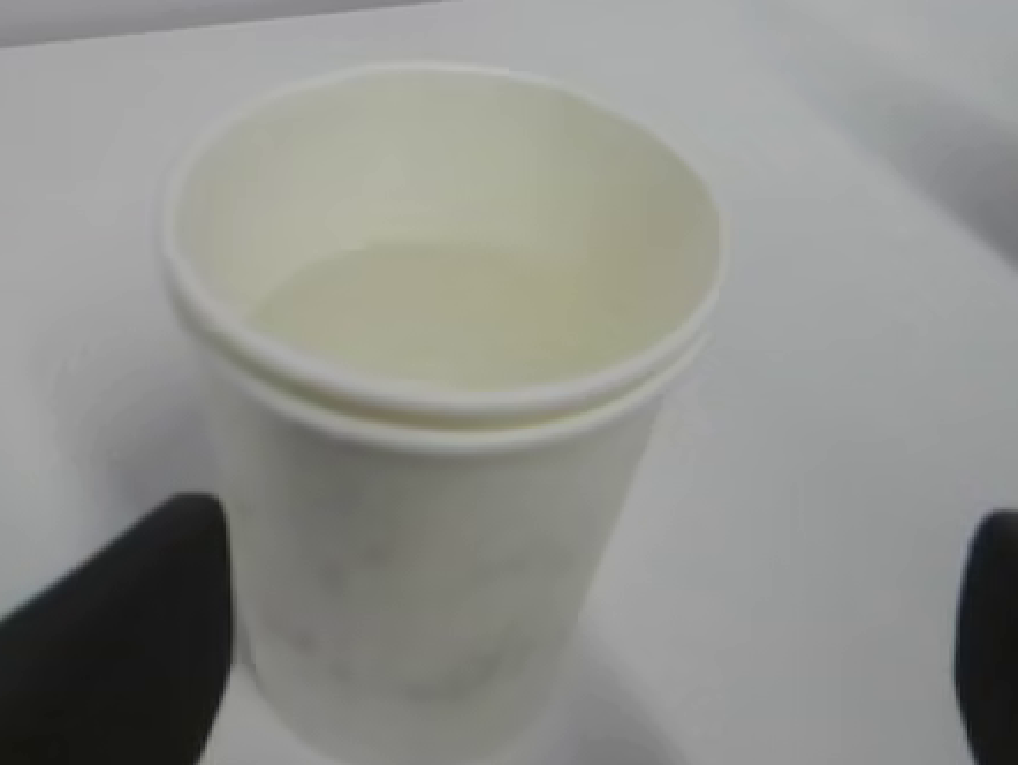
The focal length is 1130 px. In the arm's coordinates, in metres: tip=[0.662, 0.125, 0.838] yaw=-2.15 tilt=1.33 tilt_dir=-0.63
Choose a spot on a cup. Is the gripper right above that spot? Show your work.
Cup: pixel (438, 436)
Going straight down, the gripper lands: below the picture
Gap right in the picture ≈ -0.020 m
Gap up in the picture ≈ 0.005 m
Picture right, in the arm's axes = (cos(yaw), sin(yaw)) = (cos(-2.15), sin(-2.15)) = (-0.547, -0.837)
Picture up, in the arm's axes = (-sin(yaw), cos(yaw)) = (0.837, -0.547)
Move = gap right × picture right + gap up × picture up = -0.020 × (-0.547, -0.837) + 0.005 × (0.837, -0.547) = (0.015, 0.014) m
Goal = tip + move = (0.662, 0.125) + (0.015, 0.014) = (0.677, 0.139) m
Length of the move = √(0.015² + 0.014²) = 0.021 m
Lined up (within 0.02 m)? 0.021 ≥ 0.02, so no
